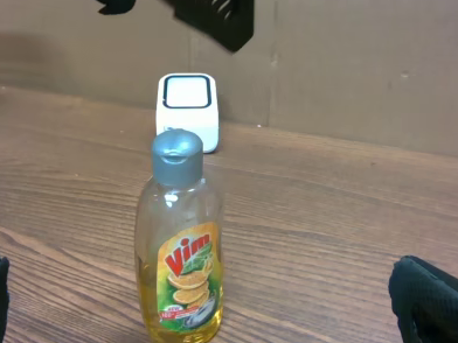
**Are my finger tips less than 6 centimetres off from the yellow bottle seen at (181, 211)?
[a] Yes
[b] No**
[b] No

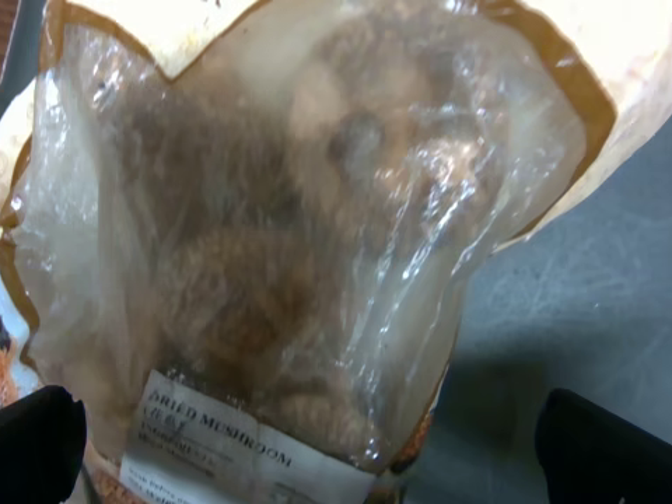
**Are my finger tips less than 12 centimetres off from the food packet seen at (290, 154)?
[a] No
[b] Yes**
[b] Yes

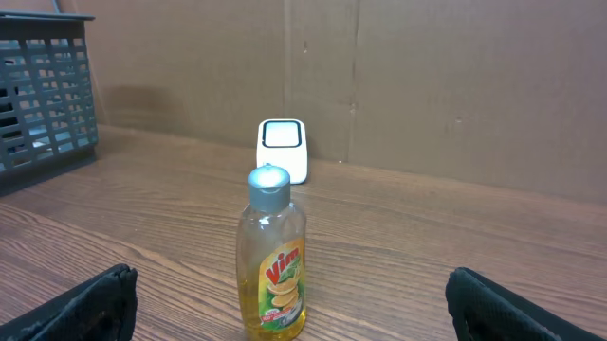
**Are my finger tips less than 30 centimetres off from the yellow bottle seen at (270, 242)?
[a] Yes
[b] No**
[a] Yes

